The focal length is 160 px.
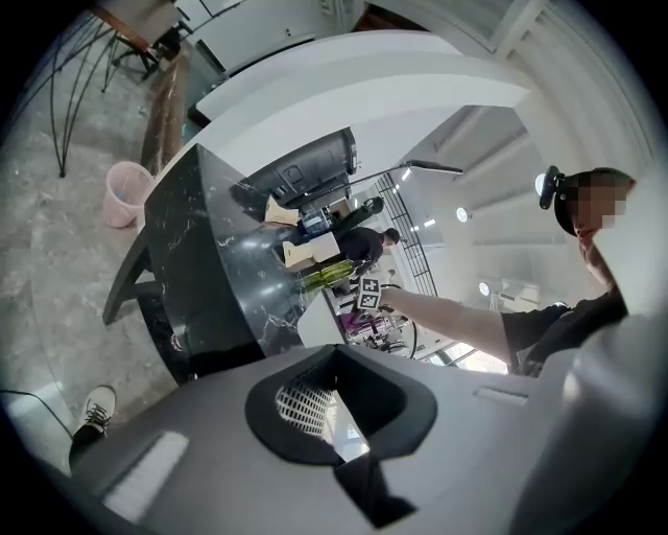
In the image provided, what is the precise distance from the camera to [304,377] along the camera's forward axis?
7.1 centimetres

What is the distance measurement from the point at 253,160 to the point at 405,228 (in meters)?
6.108

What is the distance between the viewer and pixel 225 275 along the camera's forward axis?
135mm

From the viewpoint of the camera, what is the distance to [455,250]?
192.62 inches

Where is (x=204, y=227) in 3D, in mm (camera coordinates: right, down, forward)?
(-126, -39, 126)

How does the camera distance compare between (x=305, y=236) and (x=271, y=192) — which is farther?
(x=271, y=192)

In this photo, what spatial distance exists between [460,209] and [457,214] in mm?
207

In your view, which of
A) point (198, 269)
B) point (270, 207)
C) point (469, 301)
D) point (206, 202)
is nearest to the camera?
point (198, 269)

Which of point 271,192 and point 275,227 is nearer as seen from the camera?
point 275,227

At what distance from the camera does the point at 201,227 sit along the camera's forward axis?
0.405ft

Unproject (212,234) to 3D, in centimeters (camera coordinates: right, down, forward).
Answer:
(-12.1, -3.2, 13.3)

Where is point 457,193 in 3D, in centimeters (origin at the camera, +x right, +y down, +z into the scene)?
(408.9, -241.7, 413.1)

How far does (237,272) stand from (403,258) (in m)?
6.174

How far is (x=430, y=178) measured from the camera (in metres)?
4.470

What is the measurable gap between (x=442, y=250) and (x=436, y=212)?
4.544 ft

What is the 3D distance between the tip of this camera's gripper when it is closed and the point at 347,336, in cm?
51.1

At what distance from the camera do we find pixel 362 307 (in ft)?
1.641

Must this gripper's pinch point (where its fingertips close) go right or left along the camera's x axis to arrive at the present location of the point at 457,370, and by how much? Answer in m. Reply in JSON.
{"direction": "right", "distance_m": 0.055}

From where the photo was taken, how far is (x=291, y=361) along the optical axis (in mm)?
81

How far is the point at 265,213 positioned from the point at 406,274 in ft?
20.103

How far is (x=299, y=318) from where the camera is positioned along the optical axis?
254 millimetres

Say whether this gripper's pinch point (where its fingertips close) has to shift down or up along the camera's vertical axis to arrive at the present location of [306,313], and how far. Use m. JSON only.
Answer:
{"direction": "down", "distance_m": 0.055}

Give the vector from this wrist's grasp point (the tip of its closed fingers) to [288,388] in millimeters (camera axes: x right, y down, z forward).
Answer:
(-29, 3, -49)

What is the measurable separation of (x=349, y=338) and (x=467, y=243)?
620.5 cm

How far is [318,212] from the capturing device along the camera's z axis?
0.521 m

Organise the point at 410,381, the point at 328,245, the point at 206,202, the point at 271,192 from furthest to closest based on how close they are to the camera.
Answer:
the point at 271,192, the point at 328,245, the point at 206,202, the point at 410,381
